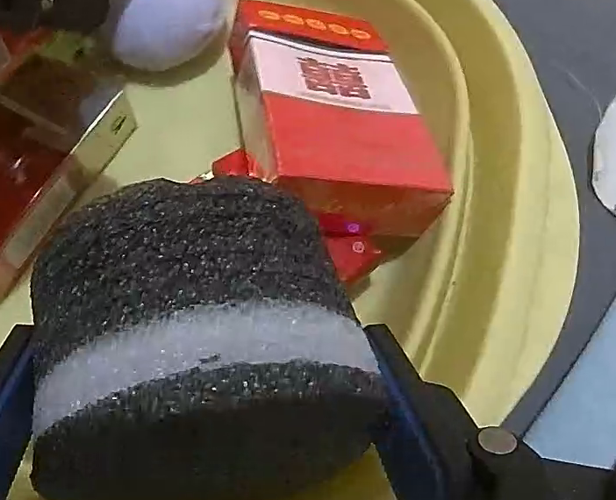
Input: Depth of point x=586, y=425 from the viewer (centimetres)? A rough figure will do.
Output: 18 cm.
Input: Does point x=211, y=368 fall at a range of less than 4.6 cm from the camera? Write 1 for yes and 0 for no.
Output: 0
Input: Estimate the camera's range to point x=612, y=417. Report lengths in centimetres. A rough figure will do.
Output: 18 cm.
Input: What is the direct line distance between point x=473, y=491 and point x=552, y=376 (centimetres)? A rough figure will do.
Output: 13 cm.
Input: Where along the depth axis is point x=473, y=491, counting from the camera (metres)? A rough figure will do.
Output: 0.08 m.
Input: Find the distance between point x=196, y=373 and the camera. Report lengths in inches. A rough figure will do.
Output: 3 in.
